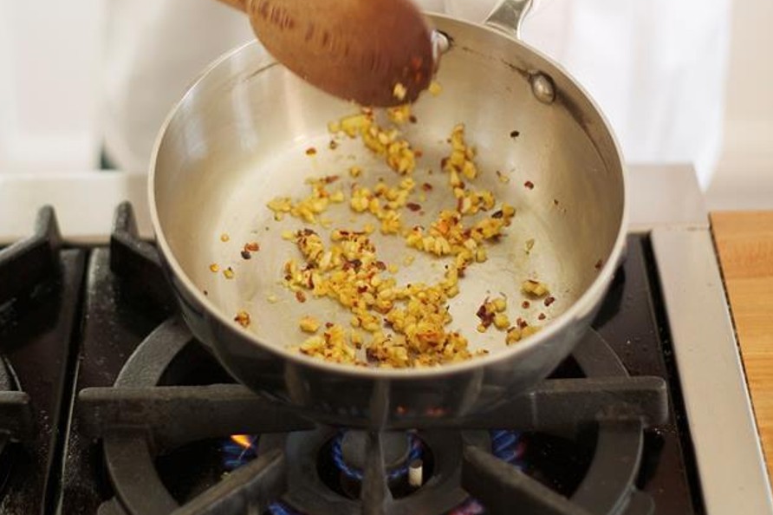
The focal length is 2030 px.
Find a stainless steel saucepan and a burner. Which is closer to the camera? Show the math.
Stainless steel saucepan: pixel (291, 146), depth ≈ 97.6 cm
Burner: pixel (321, 511), depth ≈ 79.9 cm
Comparison: 79.9 < 97.6
Closer: burner
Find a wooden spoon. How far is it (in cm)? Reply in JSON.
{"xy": [278, 7], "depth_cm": 87.2}
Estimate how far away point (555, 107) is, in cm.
91.6
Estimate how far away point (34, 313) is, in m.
0.896
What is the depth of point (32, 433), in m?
0.829
